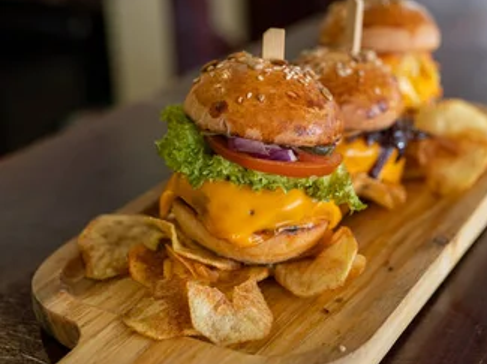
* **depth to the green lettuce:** 615 millimetres.
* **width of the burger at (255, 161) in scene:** 78 millimetres.
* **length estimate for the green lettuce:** 103 millimetres.
